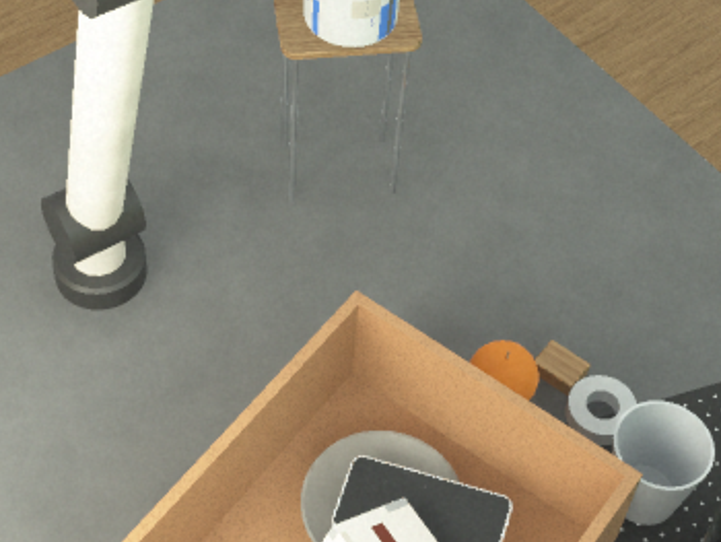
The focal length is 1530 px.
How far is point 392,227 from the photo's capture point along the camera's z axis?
5.195 feet

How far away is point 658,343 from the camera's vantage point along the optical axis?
4.978ft

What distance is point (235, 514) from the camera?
138.0cm

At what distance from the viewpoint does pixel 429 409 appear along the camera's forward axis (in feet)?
4.673

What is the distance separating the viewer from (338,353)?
1.405 meters

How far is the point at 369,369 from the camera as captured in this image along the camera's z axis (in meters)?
1.446

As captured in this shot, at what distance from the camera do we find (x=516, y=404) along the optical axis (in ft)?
4.348

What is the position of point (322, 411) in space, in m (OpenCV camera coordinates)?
(-0.036, 0.132, 1.446)

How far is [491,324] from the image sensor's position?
1.519 m

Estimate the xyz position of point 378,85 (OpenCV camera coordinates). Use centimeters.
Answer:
(2.0, -20.7, 169.9)

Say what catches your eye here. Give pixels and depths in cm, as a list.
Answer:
- cup (662,456): 141.4 cm
- block (561,367): 147.2 cm
